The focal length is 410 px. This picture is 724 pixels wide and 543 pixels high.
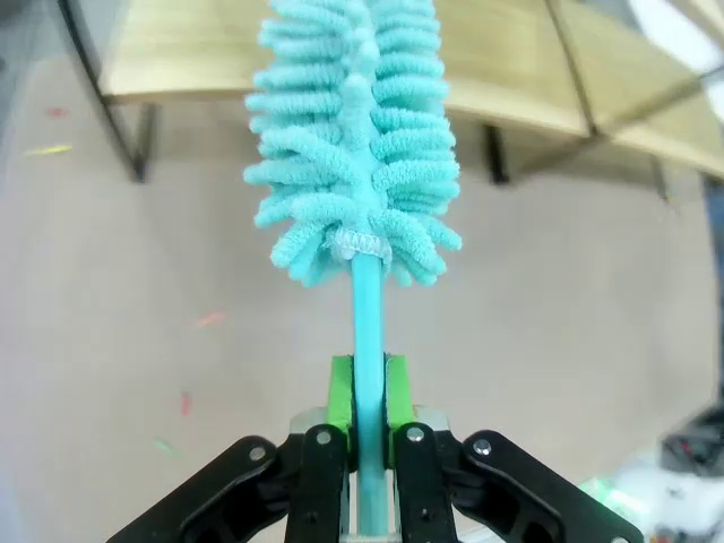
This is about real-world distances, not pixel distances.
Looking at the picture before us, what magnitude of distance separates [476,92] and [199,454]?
0.405 m

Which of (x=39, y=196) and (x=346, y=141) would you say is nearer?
(x=346, y=141)

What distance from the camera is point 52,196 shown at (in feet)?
1.083

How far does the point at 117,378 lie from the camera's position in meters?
0.334

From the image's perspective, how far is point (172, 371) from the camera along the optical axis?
1.156 ft

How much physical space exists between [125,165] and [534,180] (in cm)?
49.1

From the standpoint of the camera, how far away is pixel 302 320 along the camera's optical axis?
1.299 feet

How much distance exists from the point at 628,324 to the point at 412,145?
1.911 feet

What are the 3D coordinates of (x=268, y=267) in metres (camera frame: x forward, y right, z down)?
(0.391, -0.091, -0.010)

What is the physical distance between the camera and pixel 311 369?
39.3cm

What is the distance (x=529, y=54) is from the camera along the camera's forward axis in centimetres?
32.2

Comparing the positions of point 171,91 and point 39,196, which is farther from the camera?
point 39,196

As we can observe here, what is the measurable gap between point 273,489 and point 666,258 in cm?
75.5

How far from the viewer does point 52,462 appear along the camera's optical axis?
11.75 inches

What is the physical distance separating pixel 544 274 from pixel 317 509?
48.1 cm

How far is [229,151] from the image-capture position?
1.286 ft

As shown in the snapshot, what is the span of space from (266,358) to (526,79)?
1.155ft

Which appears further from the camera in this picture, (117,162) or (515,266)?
(515,266)

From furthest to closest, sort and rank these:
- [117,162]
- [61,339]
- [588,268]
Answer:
[588,268] → [117,162] → [61,339]

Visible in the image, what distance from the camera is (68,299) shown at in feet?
1.074

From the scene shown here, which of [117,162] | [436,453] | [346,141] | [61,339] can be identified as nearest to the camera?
[436,453]

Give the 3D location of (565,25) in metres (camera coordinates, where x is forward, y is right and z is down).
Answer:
(0.351, 0.222, -0.276)

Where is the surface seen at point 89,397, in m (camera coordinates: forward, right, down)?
(0.323, -0.262, 0.115)
